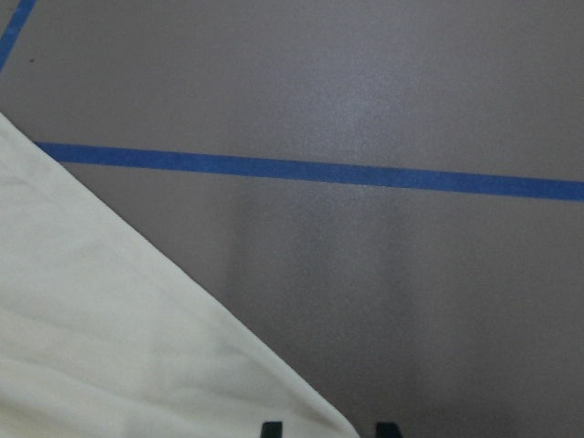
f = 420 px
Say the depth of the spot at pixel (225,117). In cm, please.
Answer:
roughly 21.7 centimetres
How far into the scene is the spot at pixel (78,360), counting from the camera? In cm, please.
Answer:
roughly 17.2 centimetres
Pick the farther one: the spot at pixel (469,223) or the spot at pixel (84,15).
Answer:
the spot at pixel (84,15)
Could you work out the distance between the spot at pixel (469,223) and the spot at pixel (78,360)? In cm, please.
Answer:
roughly 17.6 centimetres
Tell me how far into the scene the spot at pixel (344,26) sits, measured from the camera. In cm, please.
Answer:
roughly 23.7 centimetres
